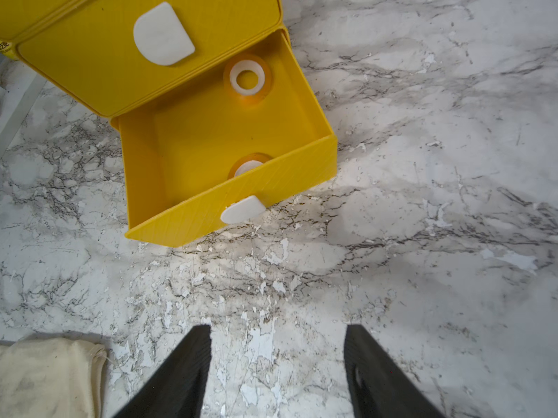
- How far is it from the spot at pixel (368,159) over to the open drawer at (187,213), in inches?
- About 6.7 in
- Compared to the spot at pixel (495,183), how much farther from the lens is the spot at pixel (81,250), in inches?
- About 3.2 in
- Depth order question: does the open drawer at (187,213) come after the spot at pixel (95,123) going away from the camera? (yes/no)
- No
